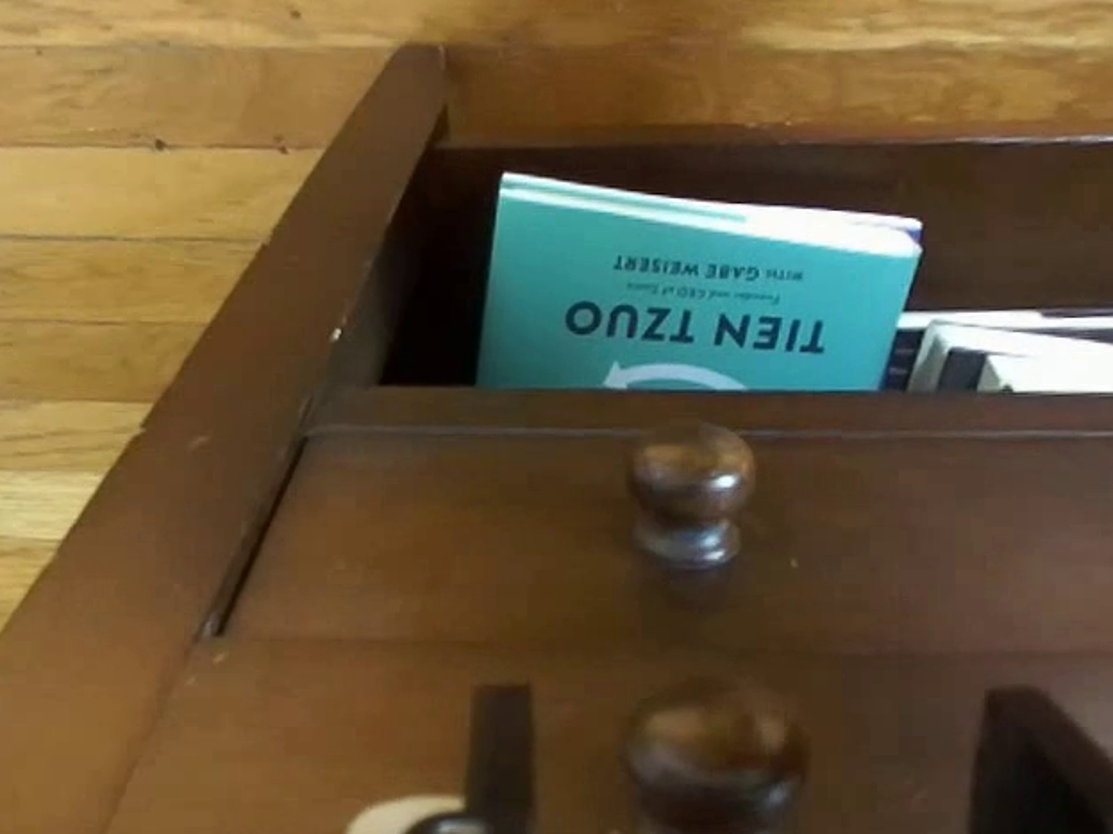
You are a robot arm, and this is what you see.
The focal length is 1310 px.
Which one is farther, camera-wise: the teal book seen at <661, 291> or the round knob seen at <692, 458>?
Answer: The teal book is more distant.
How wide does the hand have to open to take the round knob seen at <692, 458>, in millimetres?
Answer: About 23 millimetres across.
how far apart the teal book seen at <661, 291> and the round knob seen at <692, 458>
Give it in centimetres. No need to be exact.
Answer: Estimated: 26 centimetres.
